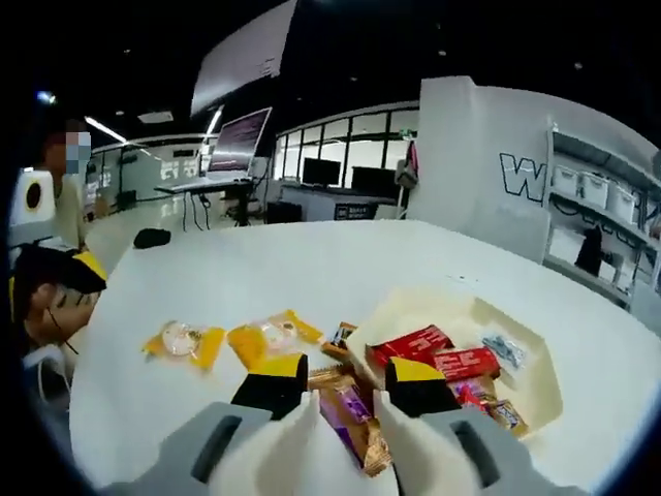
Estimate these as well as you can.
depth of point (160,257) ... 303mm
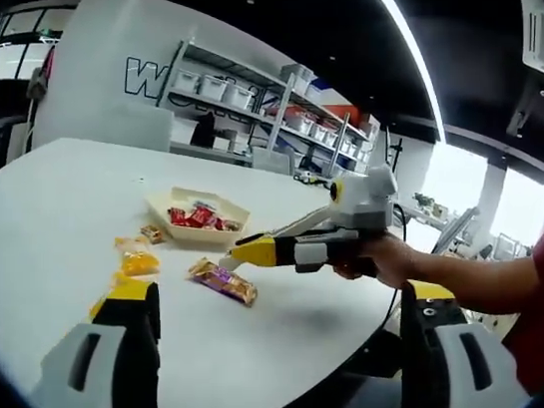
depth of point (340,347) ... 192mm
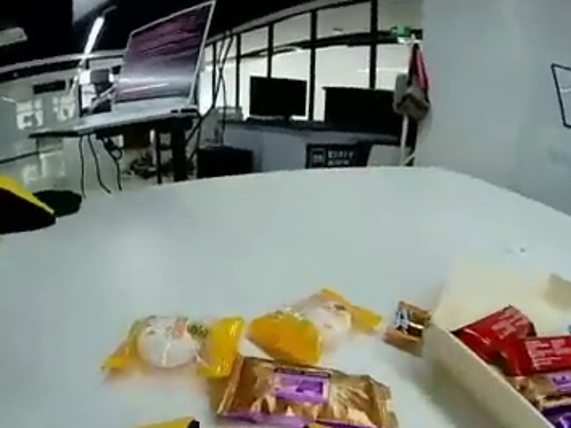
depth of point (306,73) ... 4341mm
